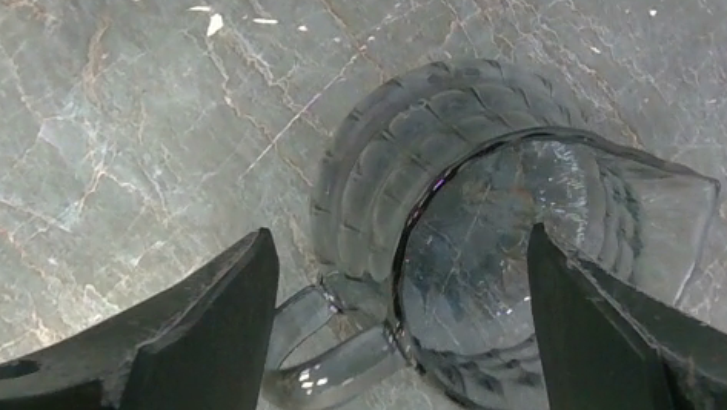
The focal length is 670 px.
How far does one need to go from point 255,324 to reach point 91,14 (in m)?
0.151

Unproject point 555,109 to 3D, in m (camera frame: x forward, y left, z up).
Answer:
(0.245, -0.073, 0.036)

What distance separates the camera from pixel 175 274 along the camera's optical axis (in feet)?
0.817

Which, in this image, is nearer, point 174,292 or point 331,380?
point 174,292

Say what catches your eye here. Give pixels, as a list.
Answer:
- clear dripper (484, 244)

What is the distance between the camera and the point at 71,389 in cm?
6.7

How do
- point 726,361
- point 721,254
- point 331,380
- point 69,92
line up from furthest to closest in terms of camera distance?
point 721,254 → point 69,92 → point 331,380 → point 726,361

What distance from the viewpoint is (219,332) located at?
0.348 feet

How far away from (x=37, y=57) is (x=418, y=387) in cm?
18.5

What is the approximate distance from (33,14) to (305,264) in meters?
0.127

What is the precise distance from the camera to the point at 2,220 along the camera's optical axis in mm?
239

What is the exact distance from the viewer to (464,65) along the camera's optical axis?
0.796 ft

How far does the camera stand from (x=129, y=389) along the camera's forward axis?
7.4cm

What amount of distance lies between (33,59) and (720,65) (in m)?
0.256

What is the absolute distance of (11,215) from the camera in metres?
0.239

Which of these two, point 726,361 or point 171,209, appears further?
point 171,209

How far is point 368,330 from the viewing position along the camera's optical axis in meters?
0.177

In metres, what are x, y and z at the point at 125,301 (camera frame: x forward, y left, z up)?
(0.249, 0.086, -0.035)
